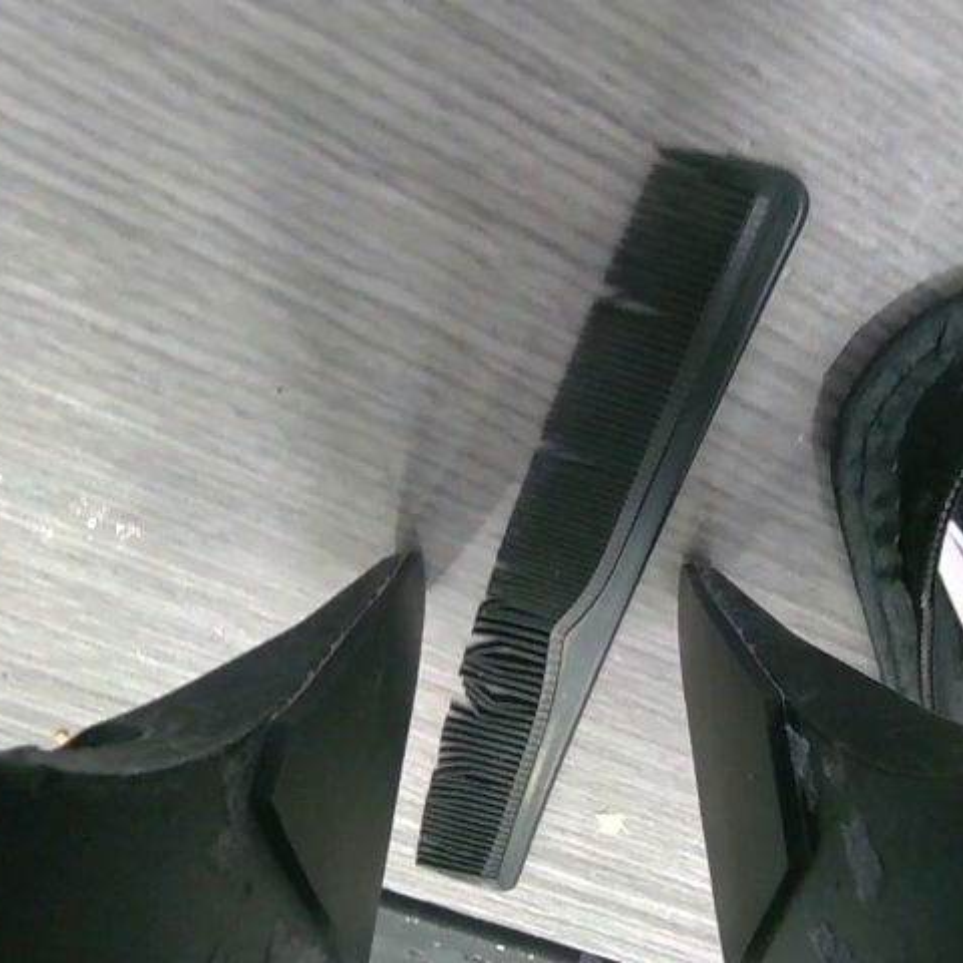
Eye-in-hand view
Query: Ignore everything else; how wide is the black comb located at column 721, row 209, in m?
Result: 0.023 m
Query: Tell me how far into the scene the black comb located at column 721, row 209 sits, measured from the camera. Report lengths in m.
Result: 0.112 m
